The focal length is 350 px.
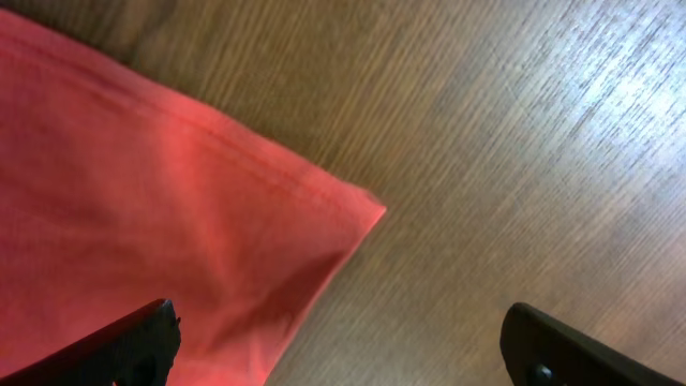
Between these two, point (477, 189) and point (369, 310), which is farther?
point (369, 310)

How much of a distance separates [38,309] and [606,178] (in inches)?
10.31

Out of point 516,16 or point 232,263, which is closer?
point 516,16

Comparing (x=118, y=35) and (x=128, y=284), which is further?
(x=128, y=284)

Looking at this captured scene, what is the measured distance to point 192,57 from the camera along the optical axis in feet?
0.42

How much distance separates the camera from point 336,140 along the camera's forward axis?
137 mm

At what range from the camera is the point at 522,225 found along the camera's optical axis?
14.5 centimetres

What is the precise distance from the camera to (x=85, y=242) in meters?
0.15

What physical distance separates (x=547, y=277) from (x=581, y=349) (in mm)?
98

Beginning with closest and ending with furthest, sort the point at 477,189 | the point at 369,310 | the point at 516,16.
the point at 516,16, the point at 477,189, the point at 369,310

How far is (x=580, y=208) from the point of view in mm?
142

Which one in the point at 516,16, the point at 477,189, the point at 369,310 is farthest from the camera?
the point at 369,310

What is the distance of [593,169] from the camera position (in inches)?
5.39

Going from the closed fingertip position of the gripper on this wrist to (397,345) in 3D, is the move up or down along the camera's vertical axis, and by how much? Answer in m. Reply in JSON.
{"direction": "down", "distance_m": 0.039}

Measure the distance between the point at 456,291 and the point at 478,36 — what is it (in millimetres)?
105

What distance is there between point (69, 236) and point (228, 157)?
0.09m

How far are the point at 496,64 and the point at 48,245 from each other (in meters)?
0.20

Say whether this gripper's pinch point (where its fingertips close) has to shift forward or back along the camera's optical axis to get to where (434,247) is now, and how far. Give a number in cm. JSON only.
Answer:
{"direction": "forward", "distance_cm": 5.5}

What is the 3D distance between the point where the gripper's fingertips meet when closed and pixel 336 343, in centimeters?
8.3

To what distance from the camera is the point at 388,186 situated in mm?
142

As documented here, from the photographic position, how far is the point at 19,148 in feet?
0.47

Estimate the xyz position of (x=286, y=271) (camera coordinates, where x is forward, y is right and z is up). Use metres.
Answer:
(0.156, -0.024, -0.036)

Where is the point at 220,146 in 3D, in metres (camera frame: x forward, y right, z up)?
(0.139, -0.048, 0.018)

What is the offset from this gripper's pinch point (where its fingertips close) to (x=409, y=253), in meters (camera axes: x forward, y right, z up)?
(0.056, 0.031, 0.008)

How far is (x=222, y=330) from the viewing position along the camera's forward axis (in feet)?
0.55

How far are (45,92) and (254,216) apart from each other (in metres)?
0.09

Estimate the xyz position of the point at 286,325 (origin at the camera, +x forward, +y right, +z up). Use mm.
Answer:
(165, -25, -64)
